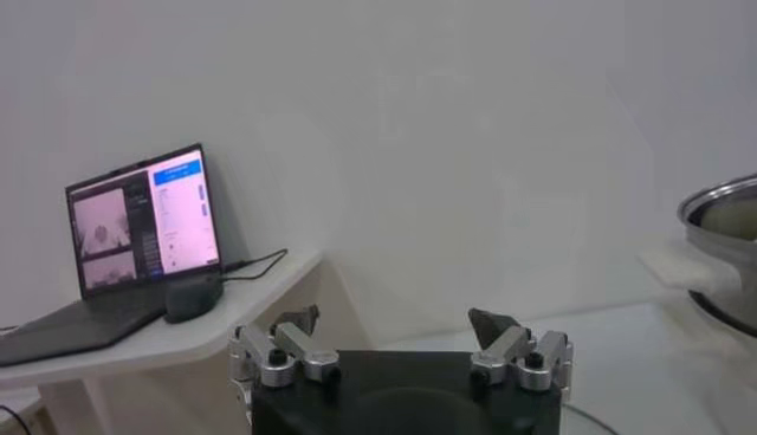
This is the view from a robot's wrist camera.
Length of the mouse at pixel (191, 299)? Approximately 3.1 inches.
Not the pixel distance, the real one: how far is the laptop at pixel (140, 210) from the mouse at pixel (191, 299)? Approximately 14.5 inches.
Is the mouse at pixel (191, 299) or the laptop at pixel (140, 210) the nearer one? The mouse.
